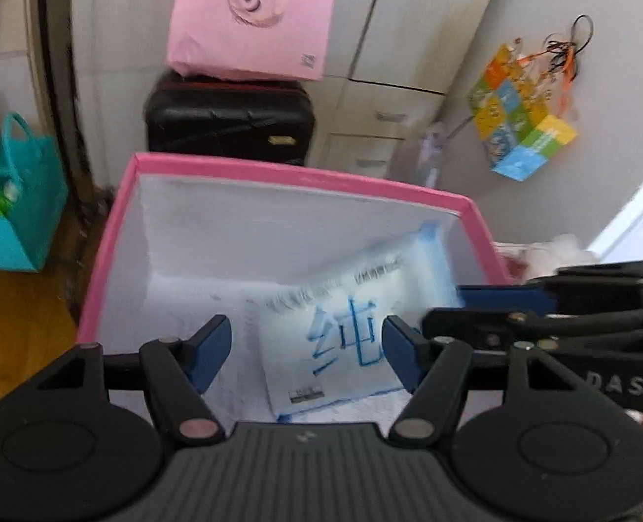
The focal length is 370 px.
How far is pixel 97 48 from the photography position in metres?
0.620

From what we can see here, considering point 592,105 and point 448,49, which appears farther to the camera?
point 448,49

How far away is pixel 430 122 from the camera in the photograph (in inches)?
43.94

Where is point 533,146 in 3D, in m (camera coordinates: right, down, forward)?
(0.456, -0.234, 0.665)

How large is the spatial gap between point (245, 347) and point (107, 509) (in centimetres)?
20.2

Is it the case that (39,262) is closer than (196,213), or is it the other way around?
(196,213)

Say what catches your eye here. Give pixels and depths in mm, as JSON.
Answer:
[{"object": "black suitcase", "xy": [228, 117], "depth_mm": 661}, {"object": "pink box", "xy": [300, 177], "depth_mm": 199}, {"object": "pink paper bag", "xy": [251, 16], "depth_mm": 589}, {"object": "teal bag", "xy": [11, 209], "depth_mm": 561}]

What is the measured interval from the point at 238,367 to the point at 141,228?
10.7 centimetres

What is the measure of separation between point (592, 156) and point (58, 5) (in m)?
1.248

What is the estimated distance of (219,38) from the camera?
593 millimetres

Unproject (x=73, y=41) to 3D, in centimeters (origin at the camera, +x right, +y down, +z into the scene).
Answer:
(-55.9, -49.0, 57.8)

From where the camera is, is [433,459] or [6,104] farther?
[6,104]

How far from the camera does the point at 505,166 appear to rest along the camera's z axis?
0.732 m

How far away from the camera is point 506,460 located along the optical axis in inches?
2.00

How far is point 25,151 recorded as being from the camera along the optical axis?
67.6cm

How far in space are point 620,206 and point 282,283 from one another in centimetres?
68.5

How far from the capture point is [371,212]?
0.747 ft

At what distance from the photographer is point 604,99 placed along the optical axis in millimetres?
540
